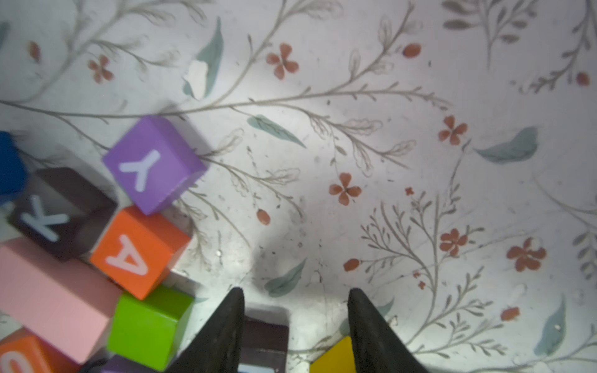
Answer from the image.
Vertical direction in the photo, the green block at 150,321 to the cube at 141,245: up.
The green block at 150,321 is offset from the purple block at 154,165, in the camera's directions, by 0.8 centimeters left, 6.7 centimeters down and 0.8 centimeters forward.
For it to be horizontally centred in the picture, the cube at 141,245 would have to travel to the right.
